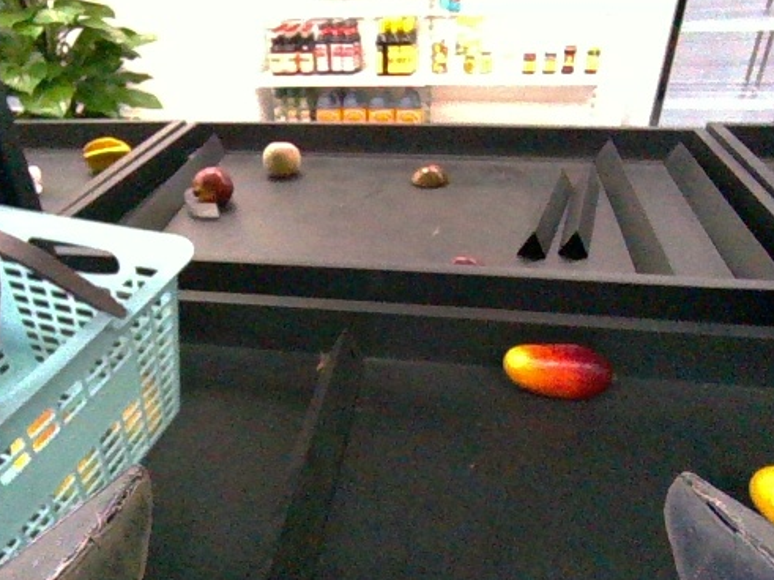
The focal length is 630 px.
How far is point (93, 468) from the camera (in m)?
0.472
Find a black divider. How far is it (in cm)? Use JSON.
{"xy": [743, 256], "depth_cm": 99.3}
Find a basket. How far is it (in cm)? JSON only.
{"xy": [89, 391], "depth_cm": 45.1}
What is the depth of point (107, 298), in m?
0.440
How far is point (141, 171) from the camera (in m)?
1.328
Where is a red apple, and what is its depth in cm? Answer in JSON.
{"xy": [210, 185], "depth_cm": 126.8}
